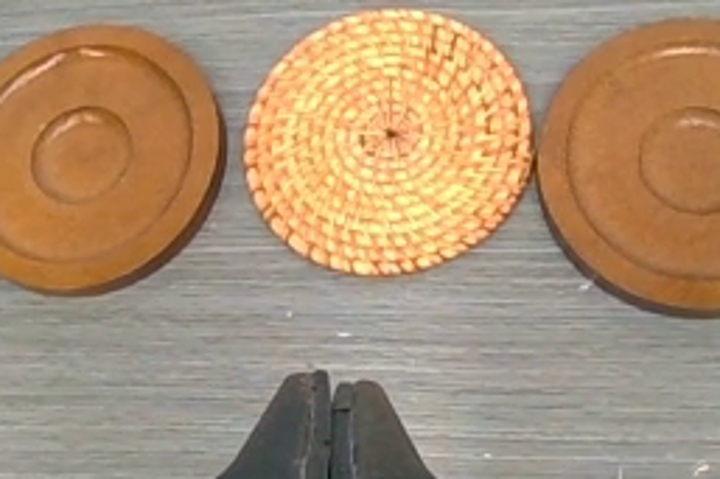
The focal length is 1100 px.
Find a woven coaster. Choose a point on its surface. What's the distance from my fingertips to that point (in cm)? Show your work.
Where the fingertips would meet: pixel (330, 402), depth ≈ 14.9 cm
Woven coaster: pixel (390, 130), depth ≈ 40.4 cm
Ahead = object depth - fingertip depth = 40.4 - 14.9 = 25.5 cm
Right of the fingertips ≈ 1.8 cm
Down from the fingertips ≈ -6.9 cm
Total distance = √(ahead² + right² + down²) = √(25.5² + 1.8² + (-6.9)²) = 26.5 cm
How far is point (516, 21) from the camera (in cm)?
41.6
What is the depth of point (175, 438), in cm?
38.3
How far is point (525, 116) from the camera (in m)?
0.40
